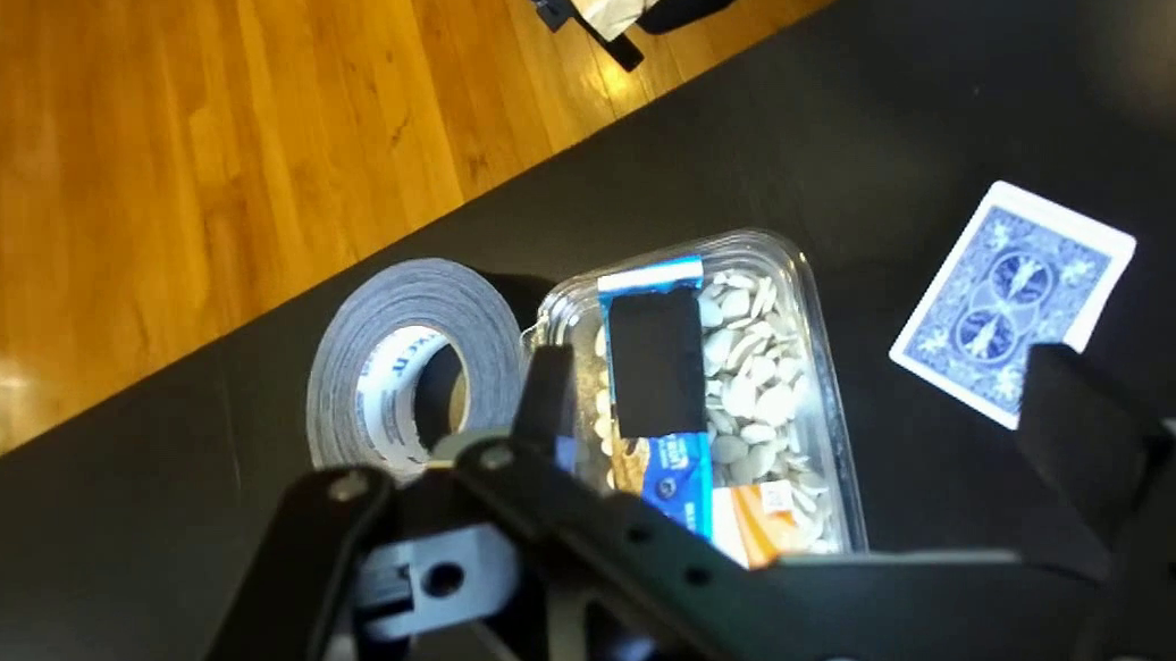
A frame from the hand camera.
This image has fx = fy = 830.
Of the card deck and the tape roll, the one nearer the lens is the card deck.
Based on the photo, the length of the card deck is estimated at 100 mm.
